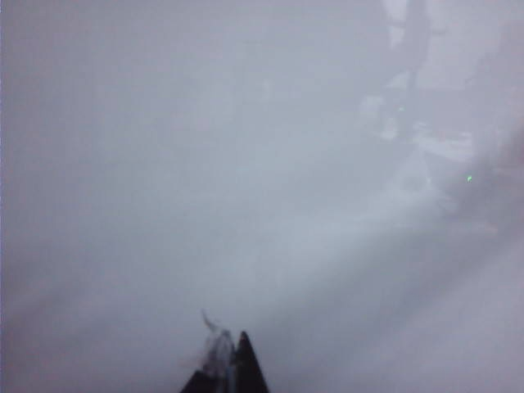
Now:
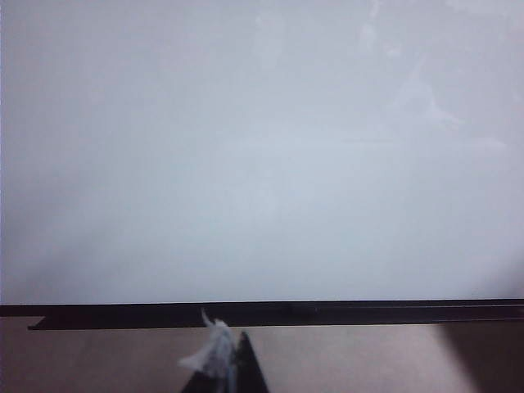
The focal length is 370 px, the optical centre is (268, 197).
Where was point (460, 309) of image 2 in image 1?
out of view
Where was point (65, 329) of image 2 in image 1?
out of view
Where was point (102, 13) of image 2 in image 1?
[143, 156]
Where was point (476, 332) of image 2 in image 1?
out of view
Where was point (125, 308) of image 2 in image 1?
out of view
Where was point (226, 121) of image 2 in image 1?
[240, 238]
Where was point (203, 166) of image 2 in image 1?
[219, 275]
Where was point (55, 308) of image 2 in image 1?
out of view
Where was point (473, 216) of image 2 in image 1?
[463, 322]
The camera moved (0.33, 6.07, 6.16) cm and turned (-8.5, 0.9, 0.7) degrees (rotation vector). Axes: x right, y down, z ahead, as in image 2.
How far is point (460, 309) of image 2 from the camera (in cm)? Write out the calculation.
In image 1: out of view, so can't triangulate
Depth ≈ 47.5 cm
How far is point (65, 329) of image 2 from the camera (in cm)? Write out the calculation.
In image 1: out of view, so can't triangulate
Depth ≈ 48.3 cm
